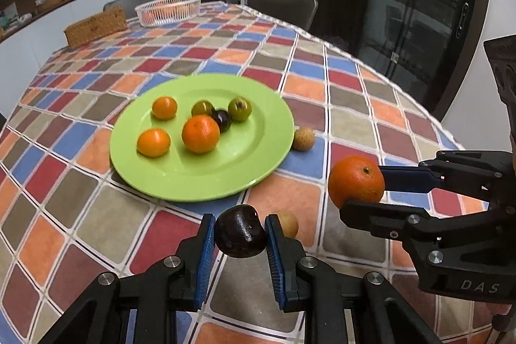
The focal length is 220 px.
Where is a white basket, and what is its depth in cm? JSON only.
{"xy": [166, 10], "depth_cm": 62.0}
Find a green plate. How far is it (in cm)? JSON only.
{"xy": [255, 145], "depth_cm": 24.1}
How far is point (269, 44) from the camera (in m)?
0.475
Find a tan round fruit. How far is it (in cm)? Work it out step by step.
Pixel: (303, 141)
Edge pixels: (301, 151), (307, 127)
Size in the image = √((307 - 301)² + (151 - 127)²) = 25 px
Real size ≈ 2.7 cm
Depth = focal length · real size / size in the image = 220 · 2.7 / 25 = 23.8 cm
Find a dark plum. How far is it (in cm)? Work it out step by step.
Pixel: (239, 232)
Edge pixels: (227, 209), (249, 257)
Size in the image = √((249 - 227)² + (257 - 209)²) = 53 px
Real size ≈ 2.8 cm
Depth = focal length · real size / size in the image = 220 · 2.8 / 53 = 11.6 cm
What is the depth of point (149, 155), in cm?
22.3
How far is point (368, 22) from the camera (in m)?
1.034
